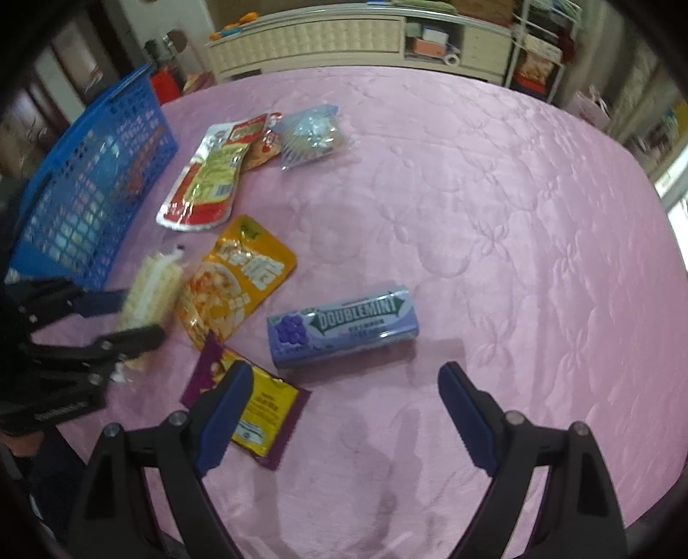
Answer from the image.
From the camera's point of view, is point x=495, y=198 or the purple-yellow packet @ x=257, y=413 farther away? Return JSON. -> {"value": "point x=495, y=198"}
i need the depth for the tablecloth @ x=516, y=214
Measure in centimetres. Return JSON. -> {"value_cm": 16.5}
I want to know how far point x=337, y=474 is from the camera. Measure in centimetres. Return JSON. -> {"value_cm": 11.5}
What's nearer the camera in this picture, the Doublemint gum box @ x=344, y=323 or point x=487, y=425? Return JSON. -> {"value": "point x=487, y=425"}
How much distance separates the camera from point x=557, y=325, in centimetres? Return JSON. -> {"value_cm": 13.2}
point x=535, y=286 vs point x=439, y=92, which is further away
Return JSON. -> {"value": "point x=439, y=92"}
Is the separation between point x=319, y=486 and the camera under 5.7 cm? Return JSON. -> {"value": false}
